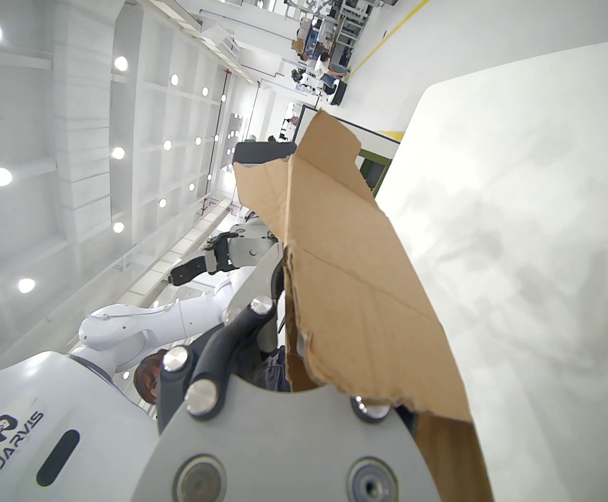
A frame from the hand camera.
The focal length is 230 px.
(1) Next: pixel <99, 129> or pixel <270, 308>, which is closer to the camera?
Solution: Pixel <270, 308>.
(2) How far off is pixel <264, 154> from whoever took this picture? Roughly is fine.
Solution: 225 millimetres.
(3) Given 10000 millimetres, is pixel <220, 163> nearer the camera than that? Yes or no?
Solution: Yes.
(4) For this image, determine the depth of pixel <449, 332>. Roughly is fine.
Solution: 277 millimetres.
(5) depth of pixel <355, 352>
Roughly is fine.
Solution: 66 millimetres.
(6) Give the depth of pixel <428, 148> relative to the camera. Roughly is fine.
Solution: 413 millimetres.
(7) What distance is there between pixel <264, 154> and pixel <99, 129>? Roughly is fine.
Solution: 5304 millimetres.
(8) Between pixel <220, 163> and pixel <270, 308>, what's the distance? Roughly is fine.
Solution: 7574 millimetres.
